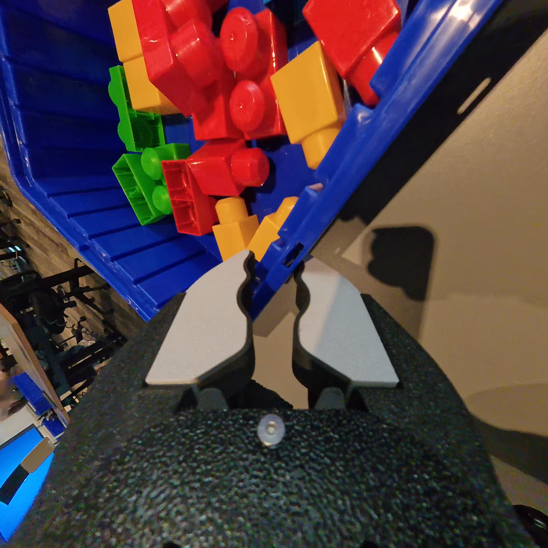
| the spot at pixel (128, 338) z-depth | 268.4 centimeters |
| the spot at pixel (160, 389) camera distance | 6.0 centimeters |
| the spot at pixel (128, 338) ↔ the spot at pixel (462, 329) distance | 319.2 centimeters |
